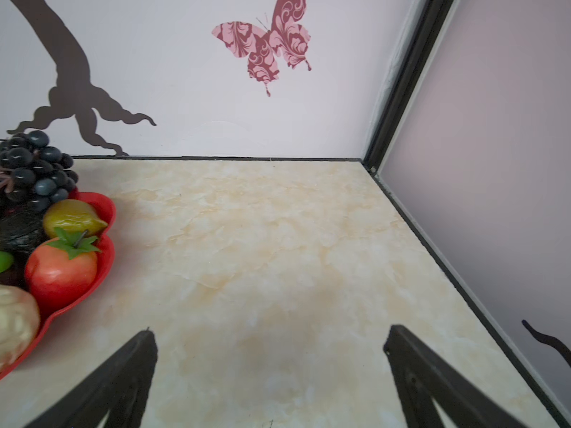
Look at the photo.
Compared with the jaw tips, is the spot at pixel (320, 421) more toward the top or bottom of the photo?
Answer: bottom
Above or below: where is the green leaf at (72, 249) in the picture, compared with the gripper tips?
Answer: above
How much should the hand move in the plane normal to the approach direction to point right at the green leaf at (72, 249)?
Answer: left: 197mm, then down: 54mm
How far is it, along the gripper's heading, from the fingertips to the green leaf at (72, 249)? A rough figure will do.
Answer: approx. 129mm
